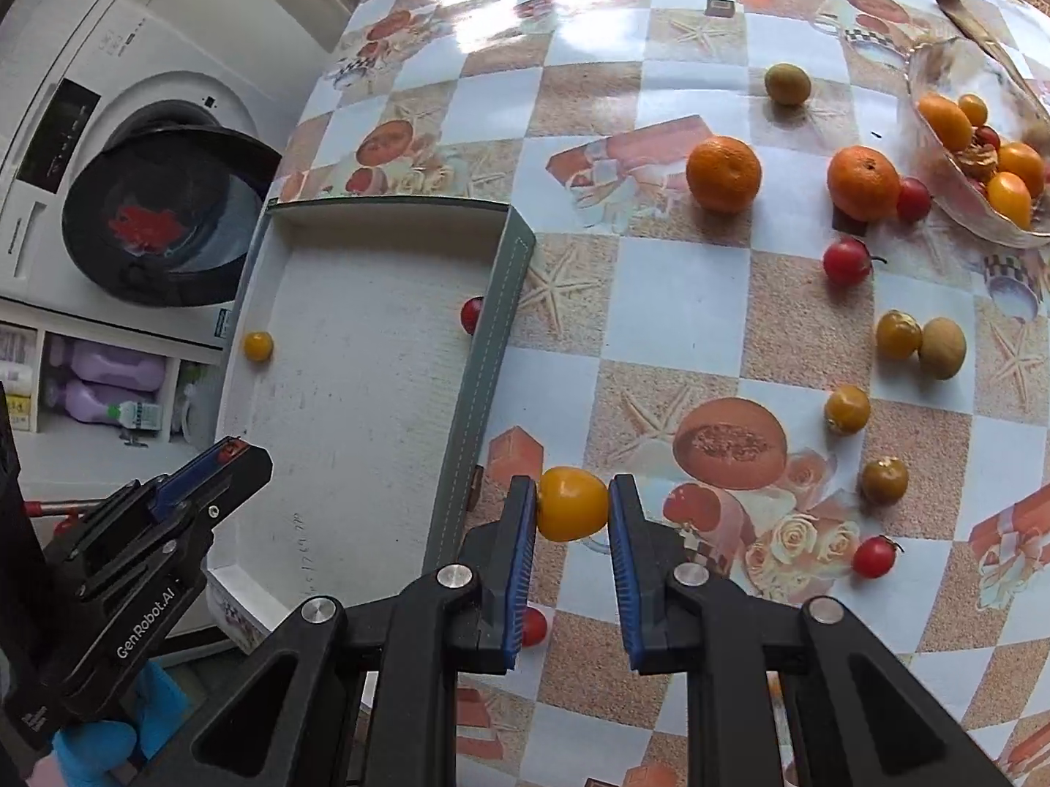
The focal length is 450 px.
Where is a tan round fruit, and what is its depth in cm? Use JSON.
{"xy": [944, 341], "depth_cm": 14.7}
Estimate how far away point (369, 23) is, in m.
0.315
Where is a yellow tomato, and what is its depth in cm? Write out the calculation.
Pixel: (574, 499)
Edges: (572, 468), (572, 540)
Size in pixels = 540 − 468 = 72 px
True size ≈ 1.9 cm
Distance = focal length × true size / size in pixels = 450 × 1.9 / 72 = 11.9 cm
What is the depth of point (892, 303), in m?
0.175
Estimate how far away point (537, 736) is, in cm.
19.3
